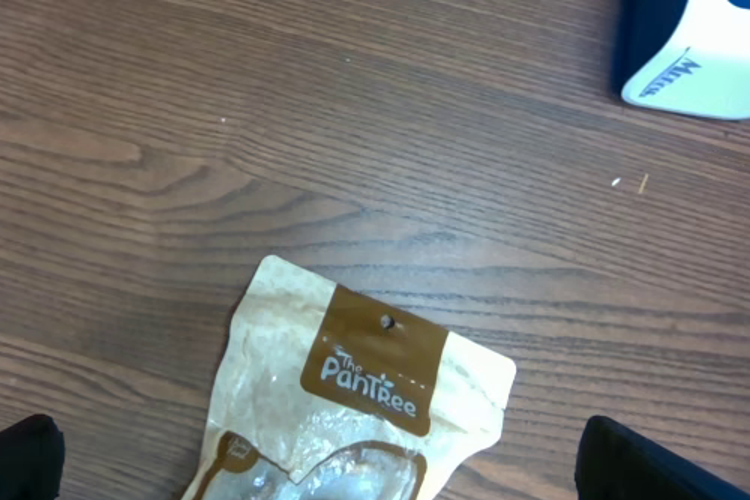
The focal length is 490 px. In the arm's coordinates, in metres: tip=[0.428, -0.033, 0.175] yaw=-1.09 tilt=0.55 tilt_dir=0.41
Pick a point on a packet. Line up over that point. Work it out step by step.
Packet: at (360, 397)
Spot straight below the gripper: (297, 360)
Error right in the image ~ 0.035 m
Error up in the image ~ -0.019 m
Image right, in the arm's axes = (cos(yaw), sin(yaw)) = (cos(-1.09), sin(-1.09)) = (0.462, -0.887)
Image up, in the arm's axes = (-sin(yaw), cos(yaw)) = (0.887, 0.462)
Move = error right * image right + error up * image up = 0.035 * (0.462, -0.887) + (-0.019) * (0.887, 0.462) = (-0.001, -0.040) m
Goal = tip + move = (0.428, -0.033) + (-0.001, -0.040) = (0.427, -0.073) m
Distance to move = sqrt((-0.001)**2 + (-0.040)**2) = 0.040 m
Lined up before moving (within 0.02 m)? 0.040 >= 0.02, so no
